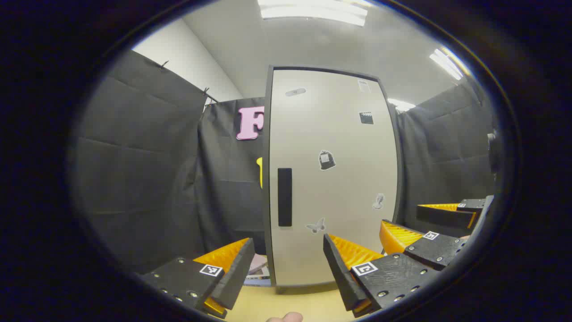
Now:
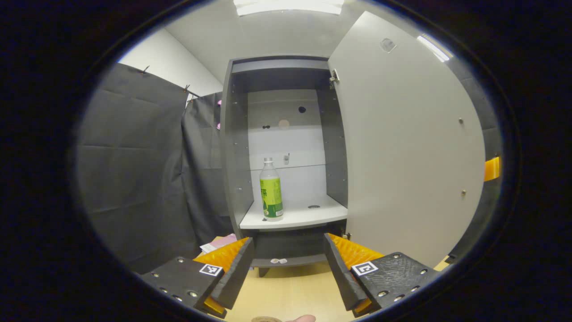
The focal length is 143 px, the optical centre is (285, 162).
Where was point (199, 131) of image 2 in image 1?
[217, 139]
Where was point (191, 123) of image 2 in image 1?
[208, 130]
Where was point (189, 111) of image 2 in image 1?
[207, 116]
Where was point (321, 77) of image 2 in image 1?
hidden
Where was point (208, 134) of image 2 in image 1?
[226, 144]
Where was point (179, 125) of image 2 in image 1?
[195, 130]
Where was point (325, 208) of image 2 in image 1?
hidden
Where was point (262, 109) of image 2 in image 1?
hidden
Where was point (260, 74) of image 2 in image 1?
hidden
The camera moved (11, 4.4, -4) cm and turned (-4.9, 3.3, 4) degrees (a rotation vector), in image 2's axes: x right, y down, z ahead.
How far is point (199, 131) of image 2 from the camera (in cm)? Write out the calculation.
Match in image 1: (217, 139)
Lens distortion: too large to triangulate
Depth ~ 103.3 cm
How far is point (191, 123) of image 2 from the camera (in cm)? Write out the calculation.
Match in image 1: (208, 130)
Lens distortion: too large to triangulate
Depth ~ 103.2 cm
